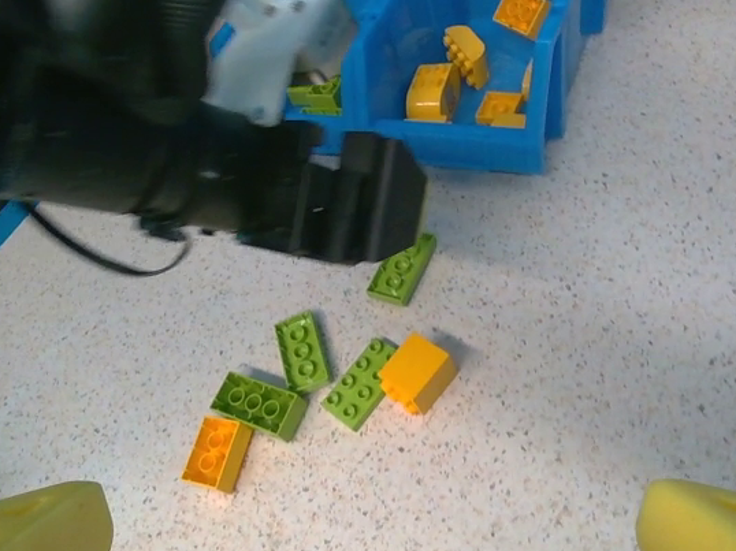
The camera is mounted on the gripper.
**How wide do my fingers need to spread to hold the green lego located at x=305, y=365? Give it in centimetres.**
Roughly 3.2 cm.

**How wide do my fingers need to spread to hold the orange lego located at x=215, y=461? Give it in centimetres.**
Roughly 3.7 cm.

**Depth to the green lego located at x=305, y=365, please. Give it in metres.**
Roughly 0.402 m.

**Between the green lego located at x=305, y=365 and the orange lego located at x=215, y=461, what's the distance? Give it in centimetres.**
Roughly 9.2 cm.

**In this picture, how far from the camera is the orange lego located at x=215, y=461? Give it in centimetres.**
Roughly 36.9 cm.

